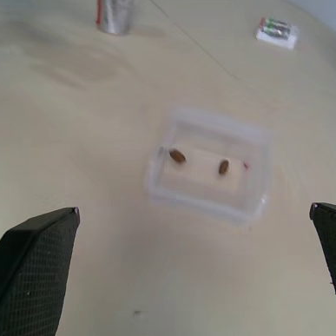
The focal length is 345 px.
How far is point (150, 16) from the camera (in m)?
0.599
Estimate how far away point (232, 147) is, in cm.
37.2
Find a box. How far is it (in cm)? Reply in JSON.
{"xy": [211, 173], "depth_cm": 34.0}
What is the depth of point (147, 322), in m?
0.224
